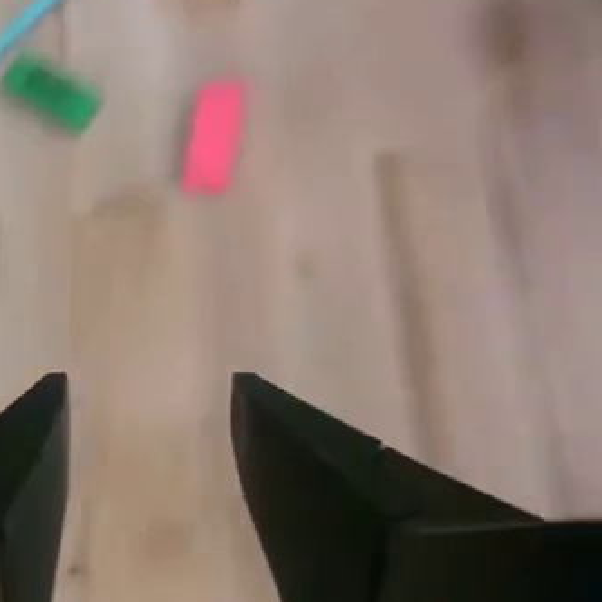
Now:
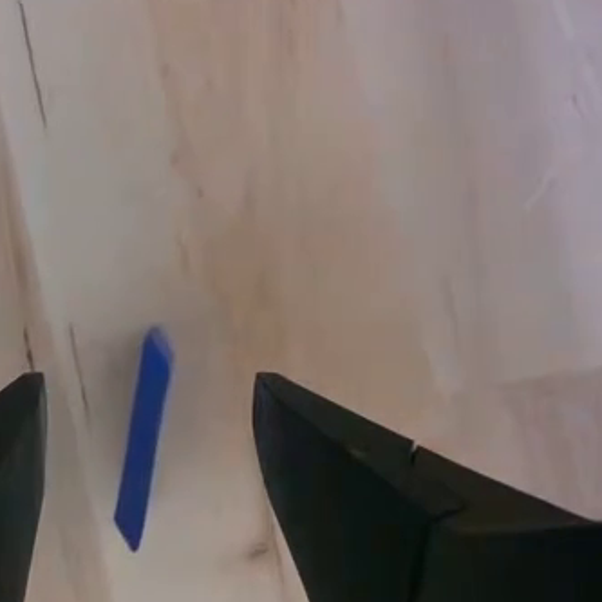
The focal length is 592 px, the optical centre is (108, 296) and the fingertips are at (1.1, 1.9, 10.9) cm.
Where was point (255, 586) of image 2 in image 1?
[70, 593]
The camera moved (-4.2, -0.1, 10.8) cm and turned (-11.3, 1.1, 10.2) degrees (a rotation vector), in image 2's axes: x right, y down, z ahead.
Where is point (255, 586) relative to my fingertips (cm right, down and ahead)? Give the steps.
In image 1: (70, 593)
Lens distortion: small
Corrected for the turn = (70, 593) rotated by (11.3, -1.1, -10.2) degrees = (101, 462)
Parallax in x = 101 − 255 = -154 px
Pixels from centre = 101 − 108 = -7 px
Depth = (focal length × move right − pixels from centre × move ahead) / parallax = (592 × (-4.2) − (-7) × 10.8) / (-154) = (-2486.4 − (-75.6)) / (-154) = -2410.8 / (-154) = 15.7 cm
Right of the camera = (x − centre x) × depth / focal length = (255 − 108) × 15.7 / 592 = 3.9 cm
Down from the camera = (y − centre y) × depth / focal length = (586 − 296) × 15.7 / 592 = 7.7 cm
From the fingertips = (right, down, depth) − fingertips = (3.9, 7.7, 15.7) − (1.1, 1.9, 10.9) = (2.8, 5.8, 4.8) cm
Between the fingers? no
